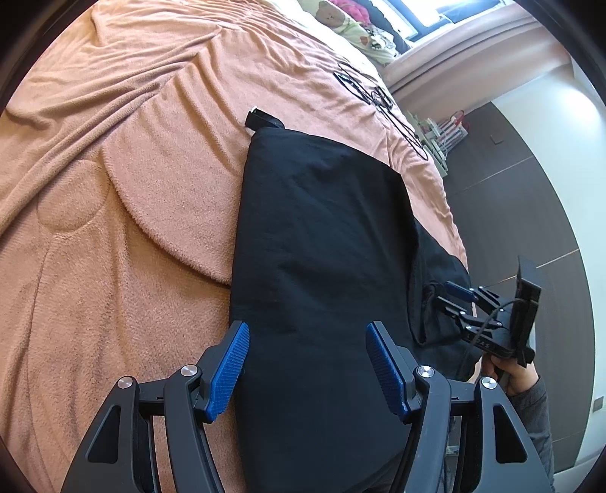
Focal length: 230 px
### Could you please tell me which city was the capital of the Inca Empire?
The capital of the Inca Empire was Cusco.

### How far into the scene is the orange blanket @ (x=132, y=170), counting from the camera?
12.1 cm

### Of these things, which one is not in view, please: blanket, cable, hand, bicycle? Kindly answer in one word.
Bicycle

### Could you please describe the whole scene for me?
A black fabric item lies on a soft, peach-coloured blanket, with a dark cable further back. Two dark gripper jaws with blue pads are in the foreground, and on the right a person's hand holds another black gripper device by the fabric. Light comes in from a window at the top, near a pale curtain.

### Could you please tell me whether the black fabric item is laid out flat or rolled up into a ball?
Mostly laid out flat

